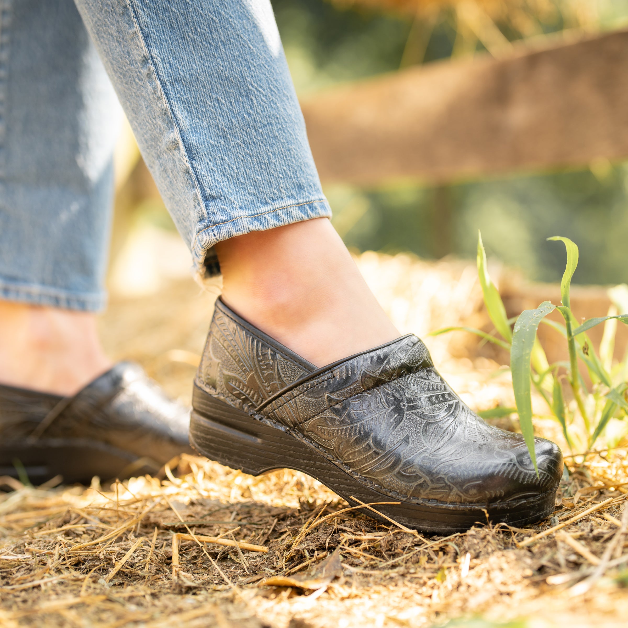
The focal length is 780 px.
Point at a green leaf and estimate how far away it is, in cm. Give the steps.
Location: (523, 369)
Edge pixels: (528, 309), (537, 471)
Apparent span = √((537 - 528)² + (471 - 309)²) = 162 px
Real span ≈ 10.2 cm
Depth = focal length · real span / apparent span = 780 · 10.2 / 162 = 49.1 cm
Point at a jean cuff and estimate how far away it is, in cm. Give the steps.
Location: (248, 226)
Edge pixels: (192, 255), (325, 200)
Apparent span = √((325 - 192)² + (255 - 200)²) = 144 px
Real span ≈ 9.8 cm
Depth = focal length · real span / apparent span = 780 · 9.8 / 144 = 53.1 cm
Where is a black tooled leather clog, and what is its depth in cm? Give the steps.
Location: (366, 431)
Edge pixels: (198, 374), (554, 494)
Apparent span = √((554 - 198)² + (494 - 374)²) = 376 px
Real span ≈ 25.7 cm
Depth = focal length · real span / apparent span = 780 · 25.7 / 376 = 53.3 cm
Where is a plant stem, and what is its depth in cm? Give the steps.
Location: (575, 375)
Edge pixels: (566, 317), (589, 436)
Apparent span = √((589 - 566)² + (436 - 317)²) = 121 px
Real span ≈ 9.2 cm
Depth = focal length · real span / apparent span = 780 · 9.2 / 121 = 59.3 cm
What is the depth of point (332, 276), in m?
0.55
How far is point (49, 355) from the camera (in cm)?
74.1
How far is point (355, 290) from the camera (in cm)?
55.9
